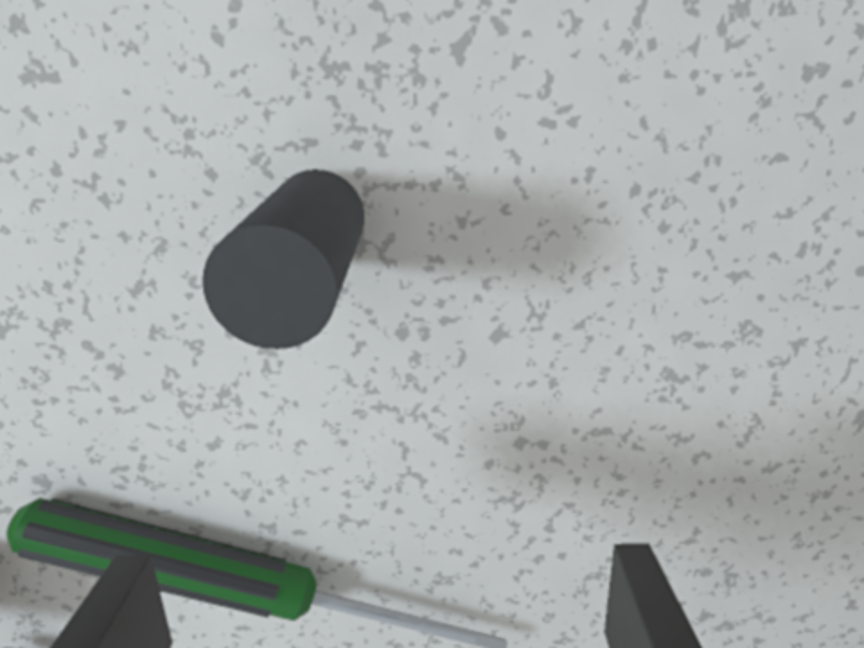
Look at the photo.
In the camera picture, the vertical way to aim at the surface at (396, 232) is up.
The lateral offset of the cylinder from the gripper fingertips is 0.014 meters to the left.
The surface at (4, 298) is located 0.112 meters from the end effector's fingertips.
